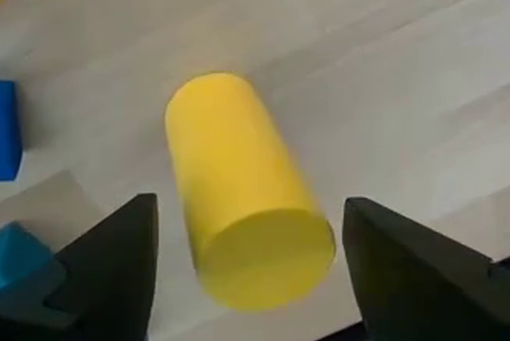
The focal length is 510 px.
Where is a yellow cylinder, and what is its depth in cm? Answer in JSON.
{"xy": [246, 192], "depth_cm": 9.7}
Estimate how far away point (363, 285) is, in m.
0.094
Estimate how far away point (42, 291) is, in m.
0.064
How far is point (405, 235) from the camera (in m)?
0.083
